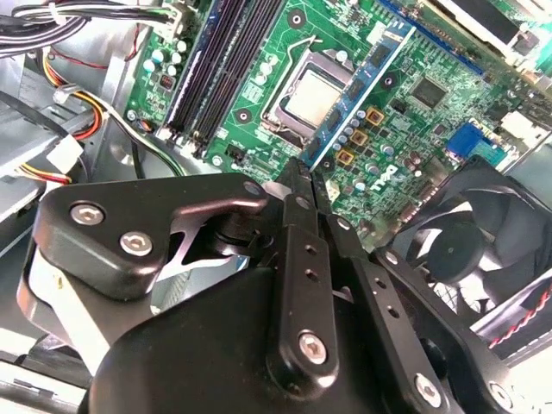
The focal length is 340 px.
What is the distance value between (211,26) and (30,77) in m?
0.124

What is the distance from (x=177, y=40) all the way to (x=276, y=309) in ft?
0.693

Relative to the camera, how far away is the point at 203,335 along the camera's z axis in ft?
0.212

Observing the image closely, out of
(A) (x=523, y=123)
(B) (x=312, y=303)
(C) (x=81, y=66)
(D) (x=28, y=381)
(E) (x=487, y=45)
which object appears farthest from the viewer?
(C) (x=81, y=66)

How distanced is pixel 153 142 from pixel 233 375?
0.802 feet

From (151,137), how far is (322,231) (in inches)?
7.71

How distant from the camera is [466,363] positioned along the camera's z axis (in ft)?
0.288

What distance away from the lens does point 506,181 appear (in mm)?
182

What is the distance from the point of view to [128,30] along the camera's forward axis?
24.2 cm

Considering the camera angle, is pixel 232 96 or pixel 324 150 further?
pixel 232 96

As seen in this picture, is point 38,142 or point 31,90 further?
point 31,90

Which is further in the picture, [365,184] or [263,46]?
[365,184]

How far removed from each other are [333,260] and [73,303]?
7.4 centimetres

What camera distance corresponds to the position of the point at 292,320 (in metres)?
0.069

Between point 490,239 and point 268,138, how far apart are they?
162 mm

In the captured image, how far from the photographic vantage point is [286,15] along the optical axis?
0.721ft

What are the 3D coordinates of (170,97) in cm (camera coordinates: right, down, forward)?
(-7.7, -7.9, 25.2)

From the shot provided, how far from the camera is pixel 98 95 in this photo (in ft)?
0.878

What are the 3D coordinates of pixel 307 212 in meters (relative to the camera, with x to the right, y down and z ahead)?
(0.011, 0.003, 0.121)

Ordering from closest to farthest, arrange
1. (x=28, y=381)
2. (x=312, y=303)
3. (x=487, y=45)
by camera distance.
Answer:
(x=312, y=303) < (x=487, y=45) < (x=28, y=381)

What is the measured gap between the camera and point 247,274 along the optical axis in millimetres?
86

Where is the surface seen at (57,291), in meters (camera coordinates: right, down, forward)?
(-0.048, 0.019, 0.074)

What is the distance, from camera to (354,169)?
0.275m
